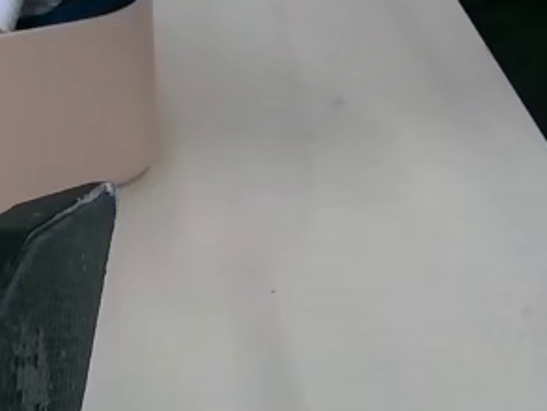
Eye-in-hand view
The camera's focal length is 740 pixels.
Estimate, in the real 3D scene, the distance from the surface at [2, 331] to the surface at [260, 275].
248 mm
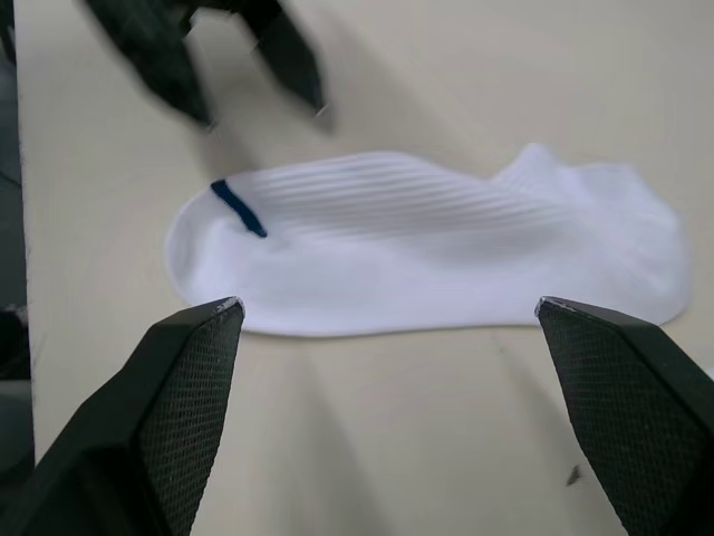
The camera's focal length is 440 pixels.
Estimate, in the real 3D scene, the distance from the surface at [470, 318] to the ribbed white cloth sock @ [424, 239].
42 mm
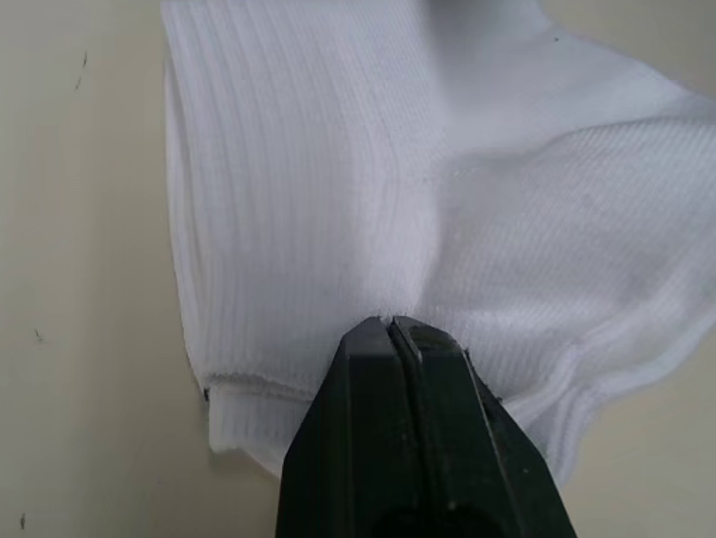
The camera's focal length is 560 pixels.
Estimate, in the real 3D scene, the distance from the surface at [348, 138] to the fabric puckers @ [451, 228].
27 mm
